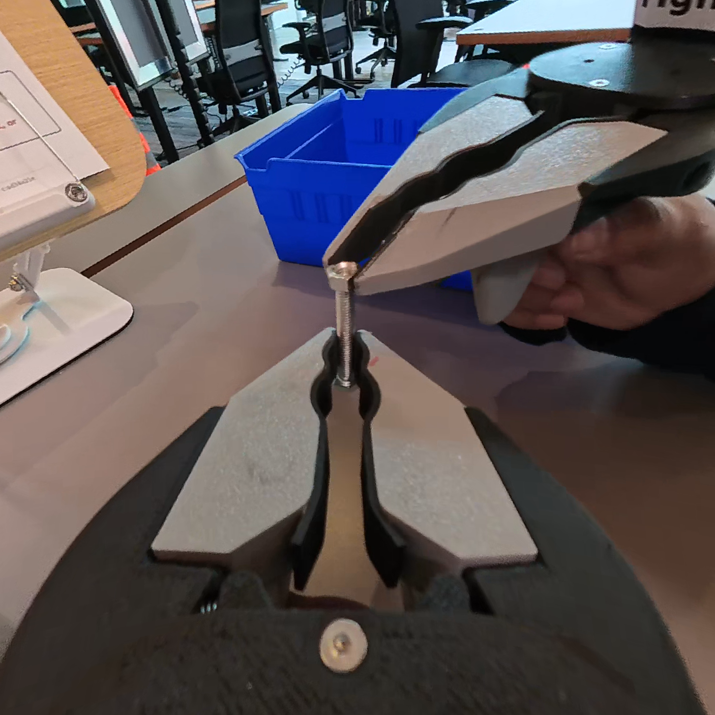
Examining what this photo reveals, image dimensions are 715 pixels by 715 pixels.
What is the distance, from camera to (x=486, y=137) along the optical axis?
0.137m

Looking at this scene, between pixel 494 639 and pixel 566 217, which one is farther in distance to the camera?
pixel 566 217

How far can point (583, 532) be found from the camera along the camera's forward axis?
6.8cm

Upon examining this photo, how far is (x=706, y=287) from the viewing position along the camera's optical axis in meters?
0.190

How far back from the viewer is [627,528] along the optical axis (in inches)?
7.77

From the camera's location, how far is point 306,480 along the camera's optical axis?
0.076 meters

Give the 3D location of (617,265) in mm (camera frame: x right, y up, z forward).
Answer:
(114, 40, 178)

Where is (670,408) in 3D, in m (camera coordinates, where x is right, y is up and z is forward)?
(0.191, -0.032, 0.246)

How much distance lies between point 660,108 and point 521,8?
7.295 feet

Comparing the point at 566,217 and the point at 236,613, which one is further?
the point at 566,217

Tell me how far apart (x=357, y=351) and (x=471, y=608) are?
0.077 metres

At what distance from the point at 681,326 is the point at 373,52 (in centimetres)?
495.9

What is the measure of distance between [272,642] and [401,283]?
8.9cm

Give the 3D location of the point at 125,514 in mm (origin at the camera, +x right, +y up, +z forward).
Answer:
(-41, -28, 68)

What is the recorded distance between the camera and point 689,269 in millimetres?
180

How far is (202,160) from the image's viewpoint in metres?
0.641

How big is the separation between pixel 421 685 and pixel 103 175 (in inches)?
13.70

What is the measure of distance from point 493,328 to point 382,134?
0.293 m

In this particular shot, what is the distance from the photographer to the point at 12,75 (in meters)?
0.250

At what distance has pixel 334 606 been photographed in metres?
0.181
